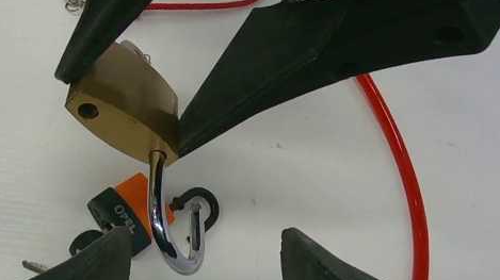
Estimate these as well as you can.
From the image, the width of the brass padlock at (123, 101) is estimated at 4.6 centimetres.
